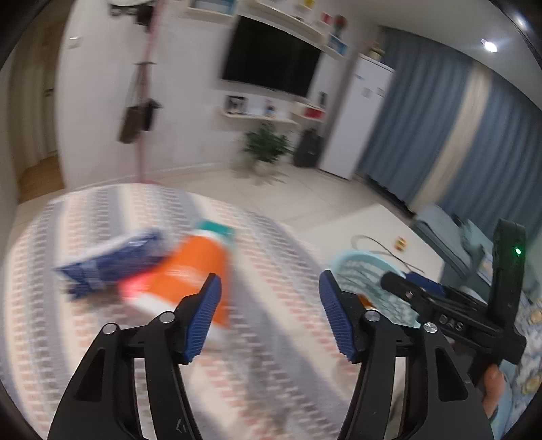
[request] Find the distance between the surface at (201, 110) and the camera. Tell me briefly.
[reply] It's about 1.46 m away.
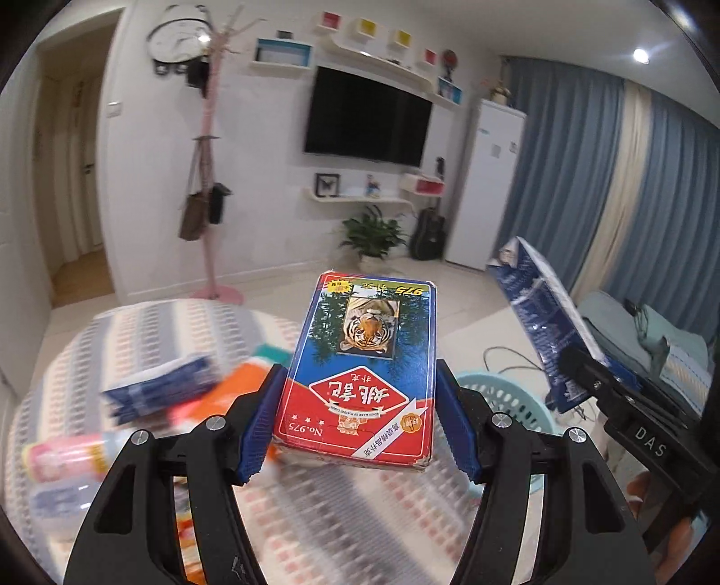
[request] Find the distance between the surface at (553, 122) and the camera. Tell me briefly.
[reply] It's about 1.75 m away.
